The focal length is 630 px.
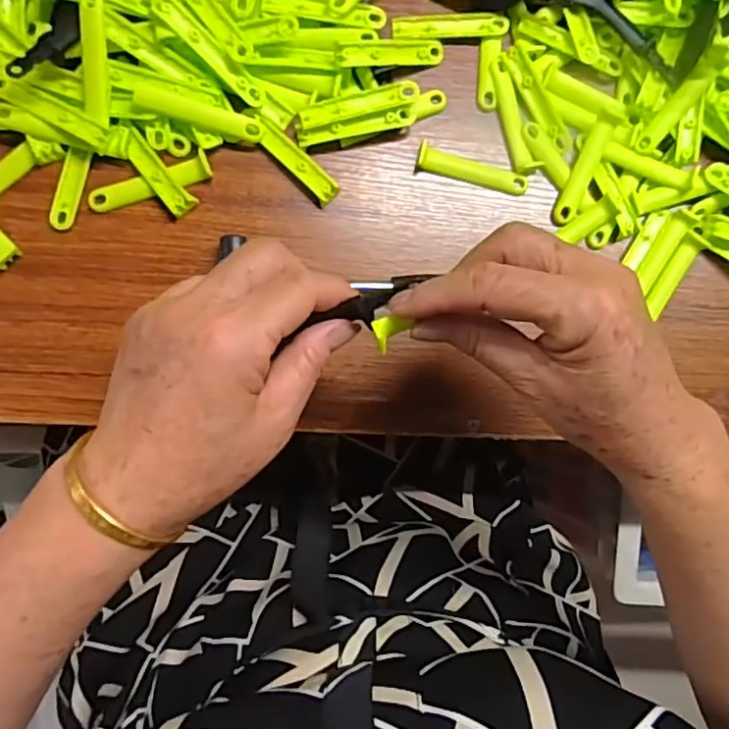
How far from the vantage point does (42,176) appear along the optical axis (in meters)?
0.396

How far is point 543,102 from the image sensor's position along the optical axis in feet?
1.373

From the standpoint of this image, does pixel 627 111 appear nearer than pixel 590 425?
No

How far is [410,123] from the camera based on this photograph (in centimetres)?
40.9

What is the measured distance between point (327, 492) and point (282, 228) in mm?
241

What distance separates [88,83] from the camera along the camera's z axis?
0.382 m

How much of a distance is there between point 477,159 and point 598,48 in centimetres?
10.7

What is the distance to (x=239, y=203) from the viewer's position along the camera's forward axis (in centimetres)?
40.6

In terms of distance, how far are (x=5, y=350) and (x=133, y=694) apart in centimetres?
26.1

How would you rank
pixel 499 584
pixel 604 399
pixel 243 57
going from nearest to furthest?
pixel 604 399
pixel 243 57
pixel 499 584

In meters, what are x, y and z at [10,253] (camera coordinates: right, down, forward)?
(-0.211, -0.066, 0.388)

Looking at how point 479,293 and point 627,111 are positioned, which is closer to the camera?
point 479,293

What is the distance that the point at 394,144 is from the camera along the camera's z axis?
417mm

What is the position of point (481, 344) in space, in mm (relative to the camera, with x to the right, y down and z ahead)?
(54, -9, 290)

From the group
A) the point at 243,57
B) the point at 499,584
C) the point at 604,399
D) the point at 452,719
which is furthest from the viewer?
the point at 499,584

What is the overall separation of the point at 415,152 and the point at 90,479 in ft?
0.931

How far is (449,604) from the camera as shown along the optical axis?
16.51 inches

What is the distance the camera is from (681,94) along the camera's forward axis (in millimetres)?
415

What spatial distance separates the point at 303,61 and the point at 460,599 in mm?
365

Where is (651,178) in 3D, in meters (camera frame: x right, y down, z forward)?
(0.194, -0.125, 0.420)

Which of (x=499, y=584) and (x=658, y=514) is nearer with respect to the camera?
(x=658, y=514)

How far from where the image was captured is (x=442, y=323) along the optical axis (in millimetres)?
293

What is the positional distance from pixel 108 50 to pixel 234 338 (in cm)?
23.8
